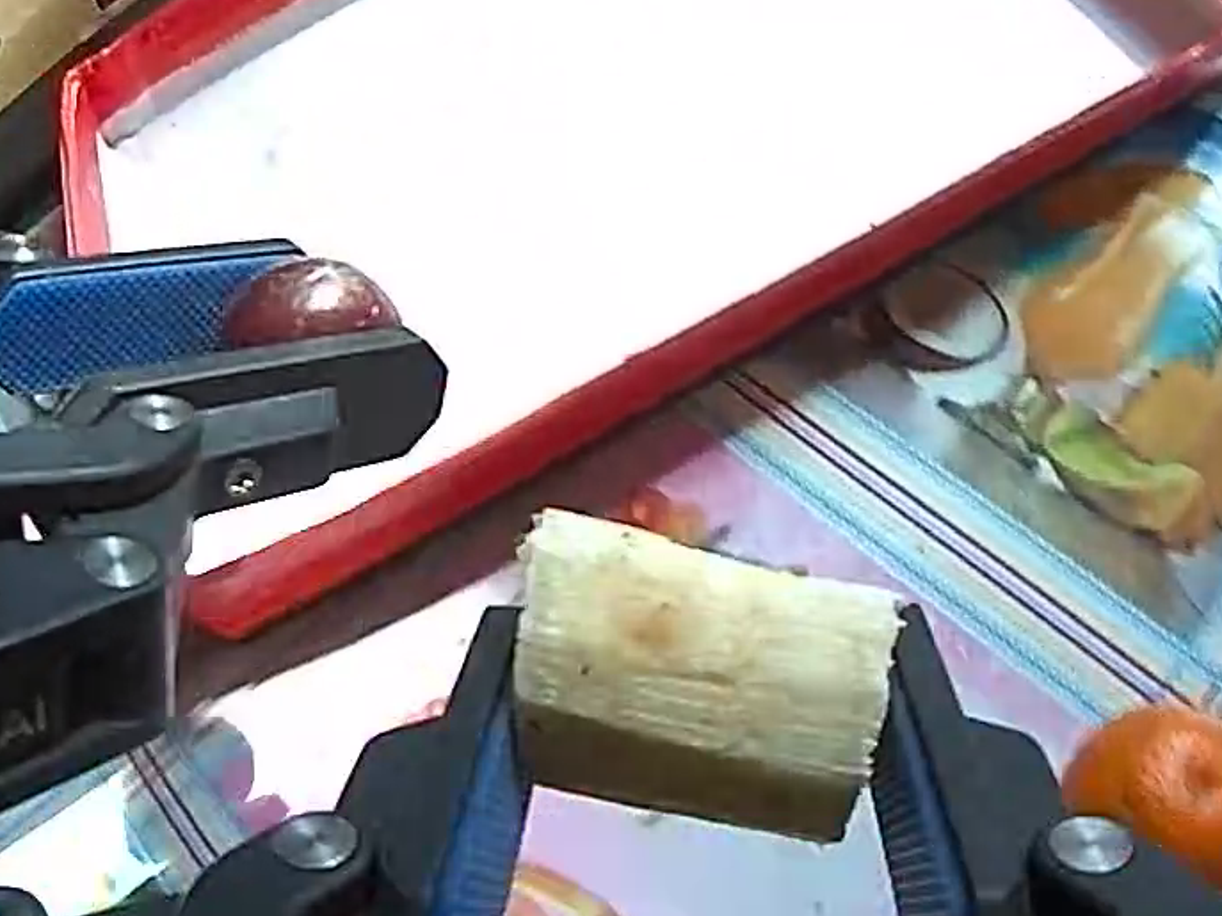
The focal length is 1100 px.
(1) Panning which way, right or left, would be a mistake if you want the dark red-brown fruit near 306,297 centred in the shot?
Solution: right
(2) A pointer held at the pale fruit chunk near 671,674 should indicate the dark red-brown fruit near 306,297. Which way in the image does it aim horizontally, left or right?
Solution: left
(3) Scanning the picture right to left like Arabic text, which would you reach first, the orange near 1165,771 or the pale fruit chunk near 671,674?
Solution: the orange
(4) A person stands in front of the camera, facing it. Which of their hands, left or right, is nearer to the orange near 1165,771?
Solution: left
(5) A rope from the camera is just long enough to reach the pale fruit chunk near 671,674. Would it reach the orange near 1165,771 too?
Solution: no
